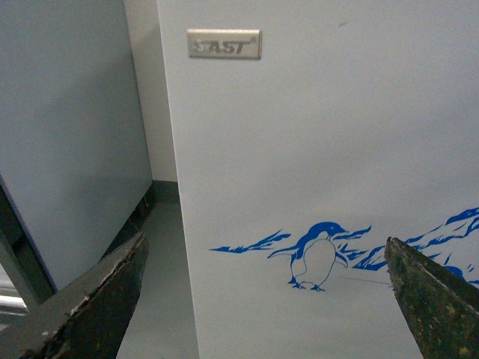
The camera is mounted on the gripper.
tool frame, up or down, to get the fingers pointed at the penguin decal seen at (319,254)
Go down.
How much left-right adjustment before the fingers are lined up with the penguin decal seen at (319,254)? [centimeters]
That's 9.5 cm to the right.
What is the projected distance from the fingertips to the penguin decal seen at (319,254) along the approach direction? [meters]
0.210 m ahead.
